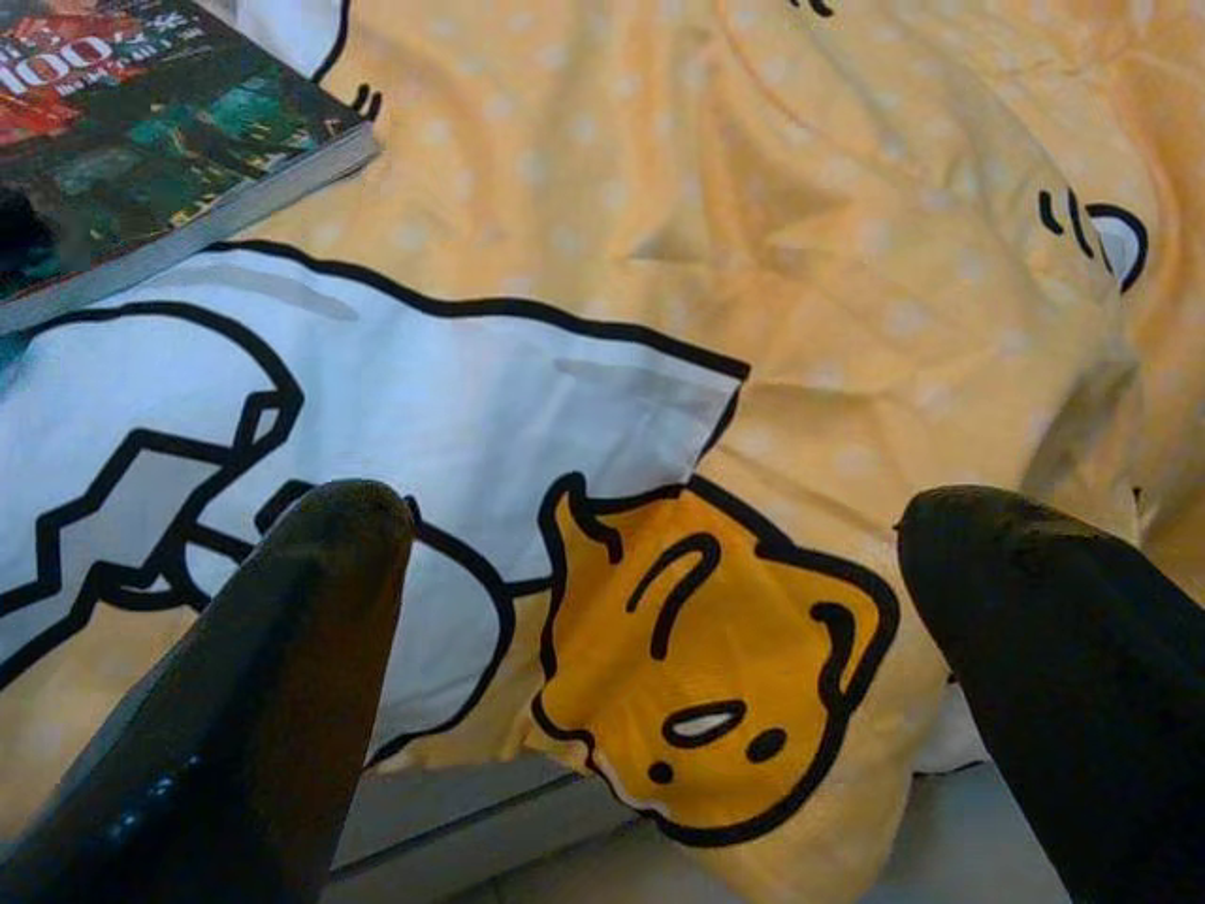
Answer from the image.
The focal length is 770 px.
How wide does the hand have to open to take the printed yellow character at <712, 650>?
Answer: 3.9 in
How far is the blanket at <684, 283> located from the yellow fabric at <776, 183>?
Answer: 1.7 in
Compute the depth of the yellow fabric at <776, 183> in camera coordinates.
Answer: 9.6 in
